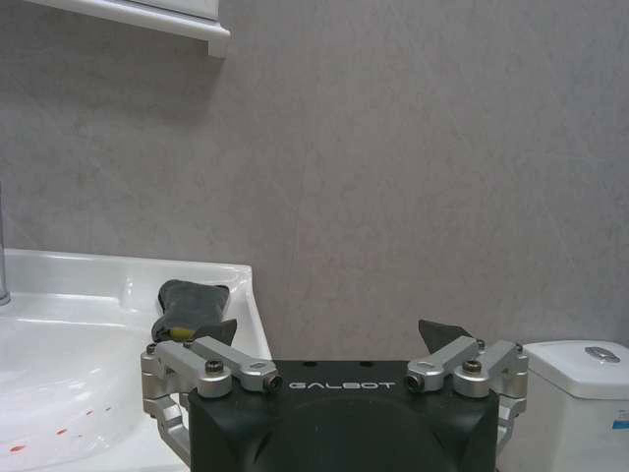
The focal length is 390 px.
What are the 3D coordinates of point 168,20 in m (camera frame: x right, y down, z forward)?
(-0.194, -0.301, 0.524)

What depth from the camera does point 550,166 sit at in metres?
0.861

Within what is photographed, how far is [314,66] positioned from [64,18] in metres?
0.400

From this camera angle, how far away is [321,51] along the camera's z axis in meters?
0.691

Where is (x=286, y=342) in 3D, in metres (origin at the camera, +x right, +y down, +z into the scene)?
(-0.049, 0.217, 0.800)

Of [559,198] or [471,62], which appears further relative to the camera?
[559,198]

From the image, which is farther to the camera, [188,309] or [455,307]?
[455,307]

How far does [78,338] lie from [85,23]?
0.486 metres

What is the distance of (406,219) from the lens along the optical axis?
0.804 meters

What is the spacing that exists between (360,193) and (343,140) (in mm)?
109

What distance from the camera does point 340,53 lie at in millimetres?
700

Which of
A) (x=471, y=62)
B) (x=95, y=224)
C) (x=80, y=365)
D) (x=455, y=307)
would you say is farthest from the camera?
(x=455, y=307)

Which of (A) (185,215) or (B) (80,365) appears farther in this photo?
(A) (185,215)

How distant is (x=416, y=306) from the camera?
856 millimetres

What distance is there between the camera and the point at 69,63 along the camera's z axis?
600 mm

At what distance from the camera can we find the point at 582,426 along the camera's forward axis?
0.810 meters

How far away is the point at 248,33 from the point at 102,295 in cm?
51.5

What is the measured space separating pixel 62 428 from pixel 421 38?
0.857 metres

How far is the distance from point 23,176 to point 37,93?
0.439 feet

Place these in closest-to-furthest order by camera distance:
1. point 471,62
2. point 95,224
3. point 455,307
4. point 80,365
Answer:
1. point 80,365
2. point 95,224
3. point 471,62
4. point 455,307

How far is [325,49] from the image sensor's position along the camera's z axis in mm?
692

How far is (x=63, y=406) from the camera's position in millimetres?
519

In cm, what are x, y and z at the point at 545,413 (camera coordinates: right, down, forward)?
(52.4, 38.9, 84.5)
